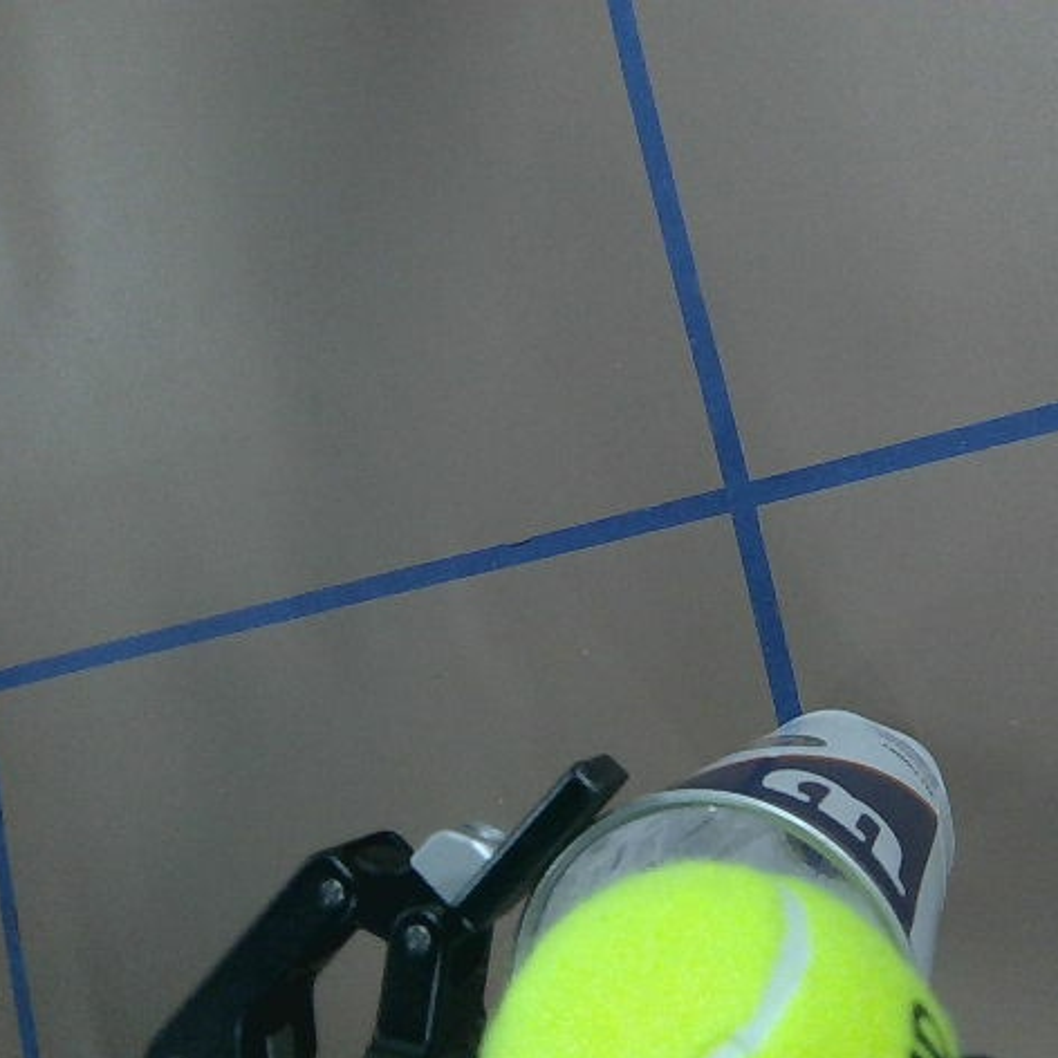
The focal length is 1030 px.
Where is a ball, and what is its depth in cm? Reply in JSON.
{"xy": [695, 969], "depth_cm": 10.8}
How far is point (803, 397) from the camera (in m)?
0.395
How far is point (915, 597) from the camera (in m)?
0.381
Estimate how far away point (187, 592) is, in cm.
48.0
